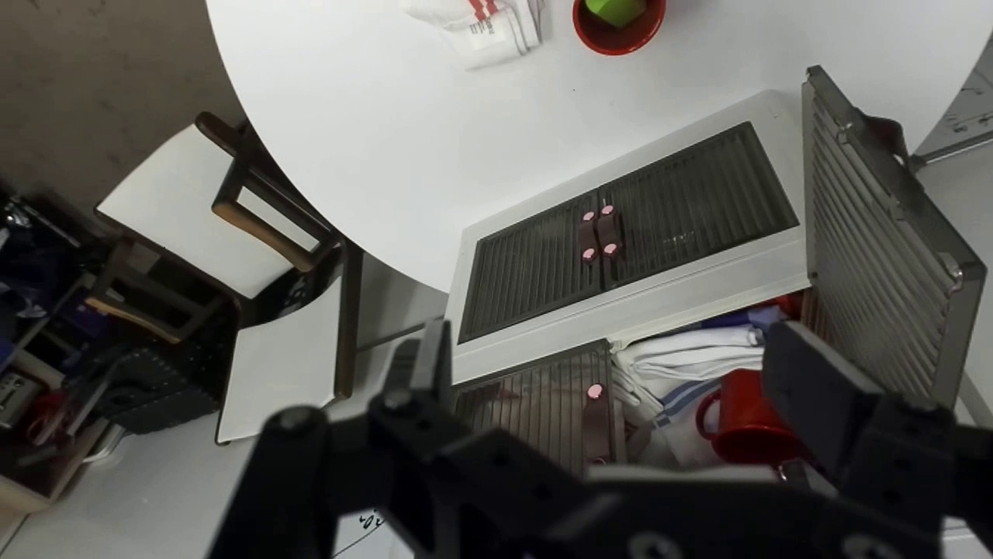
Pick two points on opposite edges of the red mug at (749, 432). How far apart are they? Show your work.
Real size ~ 8.6 cm
Edge pixels: (722, 384), (767, 463)
Size in the image = sqrt((767 - 722)**2 + (463 - 384)**2) = 91 px
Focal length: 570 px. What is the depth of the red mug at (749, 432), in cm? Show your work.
Distance = focal length * real size / size in the image = 570 * 8.6 / 91 = 53.9 cm
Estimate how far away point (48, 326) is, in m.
2.325
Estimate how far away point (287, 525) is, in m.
0.083
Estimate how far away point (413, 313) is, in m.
1.518
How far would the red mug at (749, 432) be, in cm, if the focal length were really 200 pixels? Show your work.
Distance = focal length * real size / size in the image = 200 * 8.6 / 91 = 18.9 cm
